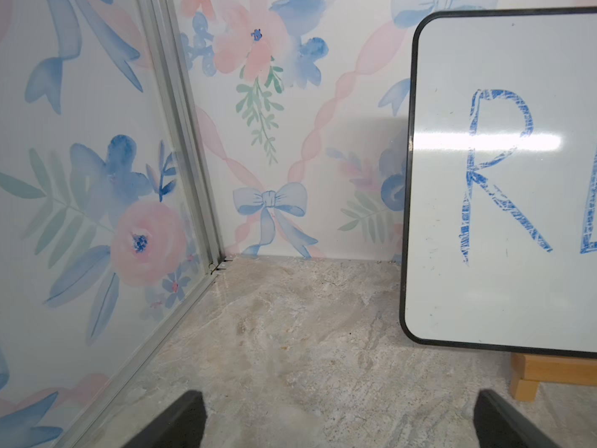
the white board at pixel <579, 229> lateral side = right
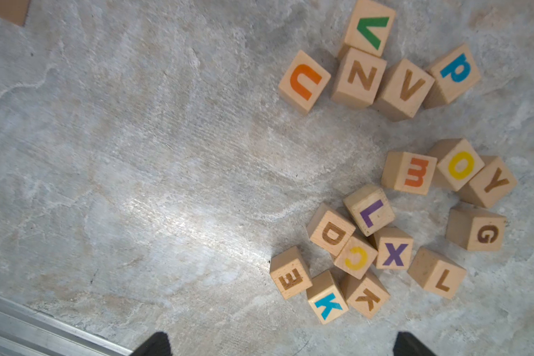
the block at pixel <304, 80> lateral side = right
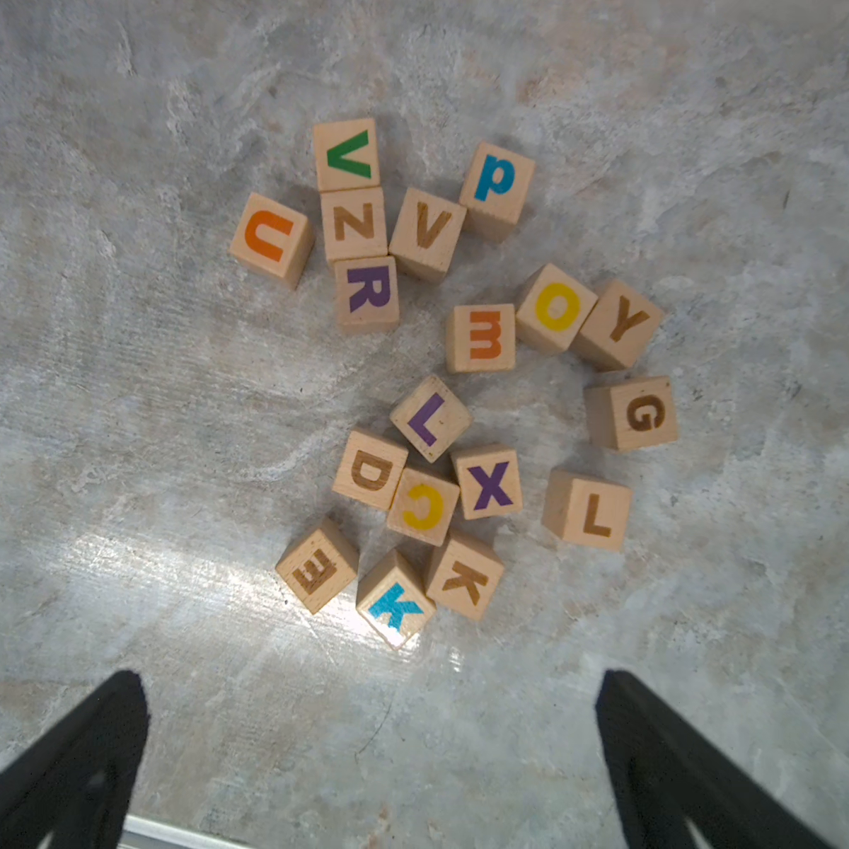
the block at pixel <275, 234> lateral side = left
